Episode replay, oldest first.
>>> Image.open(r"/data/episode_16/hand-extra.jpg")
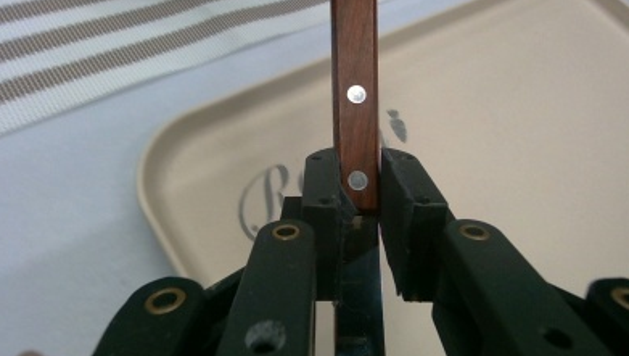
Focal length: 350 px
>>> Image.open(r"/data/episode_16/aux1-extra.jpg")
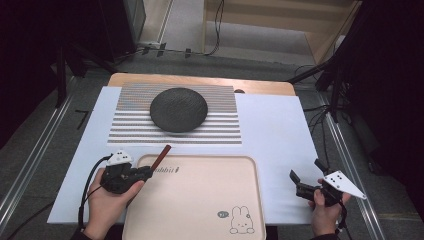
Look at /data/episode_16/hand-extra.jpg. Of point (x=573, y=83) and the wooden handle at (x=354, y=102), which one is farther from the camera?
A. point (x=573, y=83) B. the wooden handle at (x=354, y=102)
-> A
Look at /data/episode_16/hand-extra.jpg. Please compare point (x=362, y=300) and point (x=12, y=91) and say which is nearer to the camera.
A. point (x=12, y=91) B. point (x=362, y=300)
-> B
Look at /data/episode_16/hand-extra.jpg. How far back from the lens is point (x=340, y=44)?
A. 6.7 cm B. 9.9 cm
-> B
